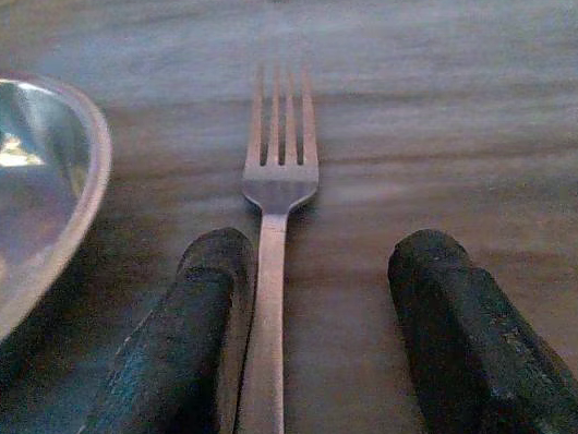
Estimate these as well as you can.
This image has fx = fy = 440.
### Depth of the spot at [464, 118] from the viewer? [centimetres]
14.1 centimetres

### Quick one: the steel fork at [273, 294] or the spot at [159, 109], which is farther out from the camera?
The spot at [159, 109]

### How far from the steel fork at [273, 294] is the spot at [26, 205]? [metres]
0.084 metres

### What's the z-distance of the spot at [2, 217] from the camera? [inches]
5.1 inches

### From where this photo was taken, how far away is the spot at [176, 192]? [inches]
5.2 inches

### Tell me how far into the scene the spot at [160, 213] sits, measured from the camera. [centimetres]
12.6 centimetres

